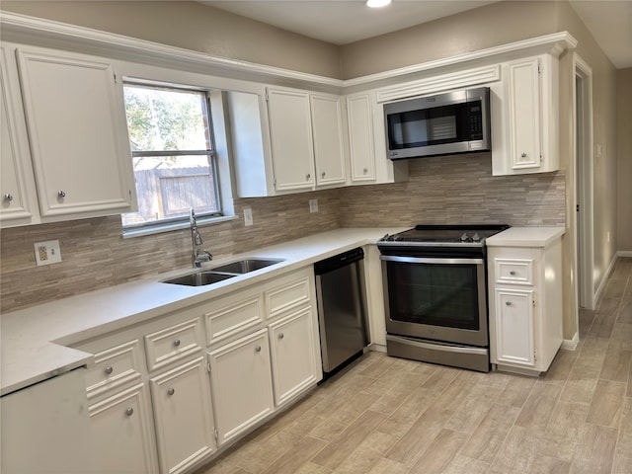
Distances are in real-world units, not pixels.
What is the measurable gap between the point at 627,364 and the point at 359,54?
3099 mm

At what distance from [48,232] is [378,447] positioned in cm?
201

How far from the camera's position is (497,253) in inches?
123

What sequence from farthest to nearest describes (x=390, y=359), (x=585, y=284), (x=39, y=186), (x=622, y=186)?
(x=622, y=186) > (x=585, y=284) > (x=390, y=359) > (x=39, y=186)

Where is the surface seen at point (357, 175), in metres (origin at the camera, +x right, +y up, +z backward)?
(0.36, 0.52, -4.05)

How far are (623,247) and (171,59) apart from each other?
21.0 ft

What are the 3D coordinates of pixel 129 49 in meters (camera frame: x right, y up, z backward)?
(-0.94, 0.94, -2.41)

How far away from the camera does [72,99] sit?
220 centimetres

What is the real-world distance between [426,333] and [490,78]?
1.86 meters

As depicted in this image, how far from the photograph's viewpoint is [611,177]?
575 cm

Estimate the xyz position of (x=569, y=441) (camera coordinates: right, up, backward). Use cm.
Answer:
(128, -104, -241)

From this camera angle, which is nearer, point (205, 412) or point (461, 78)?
point (205, 412)

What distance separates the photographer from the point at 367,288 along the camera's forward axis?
3703 mm

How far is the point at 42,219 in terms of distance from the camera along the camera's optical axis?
2.11 metres

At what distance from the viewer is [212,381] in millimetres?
2426

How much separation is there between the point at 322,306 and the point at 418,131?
152cm

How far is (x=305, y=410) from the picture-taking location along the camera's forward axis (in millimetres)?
2963

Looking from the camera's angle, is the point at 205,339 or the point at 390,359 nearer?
the point at 205,339

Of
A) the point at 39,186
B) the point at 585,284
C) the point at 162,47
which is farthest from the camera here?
the point at 585,284

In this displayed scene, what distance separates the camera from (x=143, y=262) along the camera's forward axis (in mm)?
2805

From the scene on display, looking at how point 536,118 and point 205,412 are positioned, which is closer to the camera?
point 205,412

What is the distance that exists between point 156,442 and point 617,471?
2.10 meters

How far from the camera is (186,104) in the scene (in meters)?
3.21
